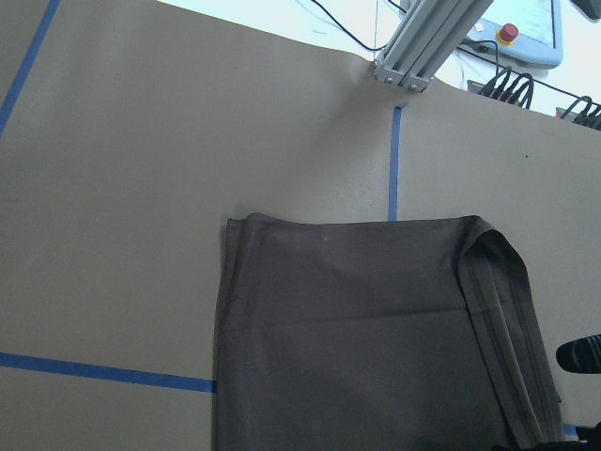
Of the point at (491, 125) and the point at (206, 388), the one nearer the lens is the point at (206, 388).
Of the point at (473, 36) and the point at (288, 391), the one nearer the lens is the point at (288, 391).
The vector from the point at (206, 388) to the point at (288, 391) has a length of 3 inches.
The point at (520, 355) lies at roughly 18 inches from the camera.
